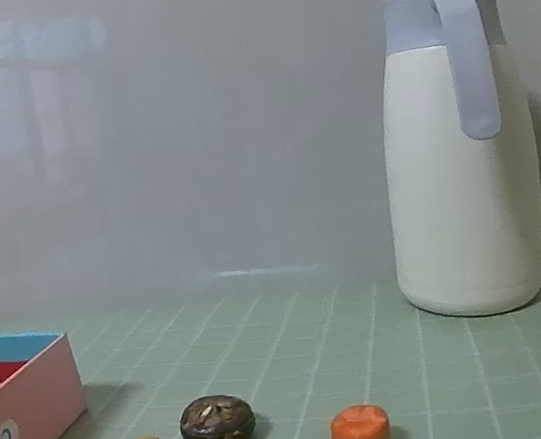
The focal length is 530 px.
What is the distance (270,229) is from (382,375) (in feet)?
0.848

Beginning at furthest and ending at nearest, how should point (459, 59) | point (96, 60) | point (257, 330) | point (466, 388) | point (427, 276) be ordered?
point (96, 60)
point (257, 330)
point (427, 276)
point (459, 59)
point (466, 388)

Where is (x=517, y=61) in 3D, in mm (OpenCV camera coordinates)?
(237, -166, 469)

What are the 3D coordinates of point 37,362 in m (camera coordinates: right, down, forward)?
(-0.148, 0.085, 0.305)

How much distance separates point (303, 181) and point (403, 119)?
167mm

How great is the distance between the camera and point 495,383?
294 mm

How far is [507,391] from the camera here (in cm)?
28.2

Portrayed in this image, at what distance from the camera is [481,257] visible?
1.254 feet

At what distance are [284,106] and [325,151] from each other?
6.1 cm

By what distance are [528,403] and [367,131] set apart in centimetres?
32.2

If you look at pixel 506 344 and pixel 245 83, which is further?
pixel 245 83

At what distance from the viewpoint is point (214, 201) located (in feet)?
1.877

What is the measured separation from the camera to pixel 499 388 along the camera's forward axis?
0.940ft

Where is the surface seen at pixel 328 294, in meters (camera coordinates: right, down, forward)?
(0.056, 0.072, 0.510)

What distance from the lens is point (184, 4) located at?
0.541 m

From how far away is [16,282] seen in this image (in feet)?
2.167

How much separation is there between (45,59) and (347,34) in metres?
0.355

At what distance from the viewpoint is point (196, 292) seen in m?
0.595

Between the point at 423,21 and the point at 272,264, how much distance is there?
0.990 ft

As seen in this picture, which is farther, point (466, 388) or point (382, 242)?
point (382, 242)

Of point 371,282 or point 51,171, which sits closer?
point 371,282

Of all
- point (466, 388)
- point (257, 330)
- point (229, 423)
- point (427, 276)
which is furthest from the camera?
point (257, 330)

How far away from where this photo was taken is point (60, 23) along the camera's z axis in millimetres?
580
